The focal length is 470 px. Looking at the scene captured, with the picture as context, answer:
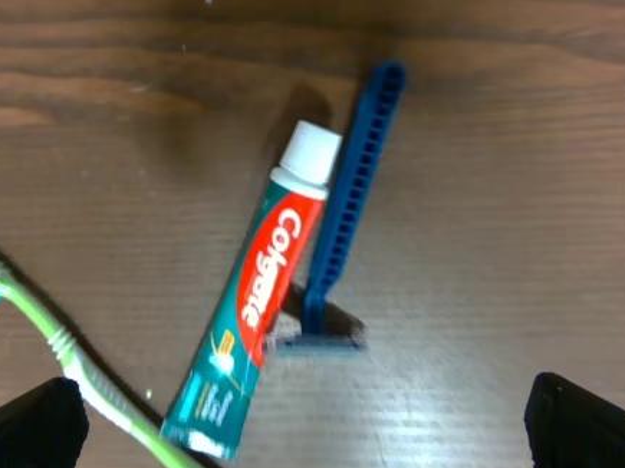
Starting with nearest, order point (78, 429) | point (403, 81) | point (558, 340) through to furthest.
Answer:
1. point (78, 429)
2. point (403, 81)
3. point (558, 340)

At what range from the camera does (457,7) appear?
0.552 ft

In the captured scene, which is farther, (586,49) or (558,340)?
(558,340)

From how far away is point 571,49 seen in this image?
170 millimetres

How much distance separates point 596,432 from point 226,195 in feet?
0.469

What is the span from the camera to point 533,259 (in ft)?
0.611

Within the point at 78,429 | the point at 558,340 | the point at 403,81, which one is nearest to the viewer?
the point at 78,429

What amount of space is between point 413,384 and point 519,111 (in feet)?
0.382

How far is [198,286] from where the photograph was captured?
19.2 centimetres

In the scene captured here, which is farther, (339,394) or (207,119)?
(339,394)

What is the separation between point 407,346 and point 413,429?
3.9 cm

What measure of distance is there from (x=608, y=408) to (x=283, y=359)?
13.7 centimetres

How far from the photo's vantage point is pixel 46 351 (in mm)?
200

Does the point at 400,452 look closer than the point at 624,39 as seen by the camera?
No

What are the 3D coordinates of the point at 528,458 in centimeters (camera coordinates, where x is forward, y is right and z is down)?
(20.4, 9.3, 9.8)

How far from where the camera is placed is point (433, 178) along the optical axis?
0.181 metres

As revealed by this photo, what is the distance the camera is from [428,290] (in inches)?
7.48

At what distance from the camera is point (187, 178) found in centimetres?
18.3

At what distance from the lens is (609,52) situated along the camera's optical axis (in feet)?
0.559

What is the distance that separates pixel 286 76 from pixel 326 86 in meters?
0.016

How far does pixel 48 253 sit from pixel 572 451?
0.633ft

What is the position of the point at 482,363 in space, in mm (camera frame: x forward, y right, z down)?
(196, 70, 54)

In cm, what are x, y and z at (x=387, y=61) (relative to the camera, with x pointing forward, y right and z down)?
(17.2, 2.7, -6.4)
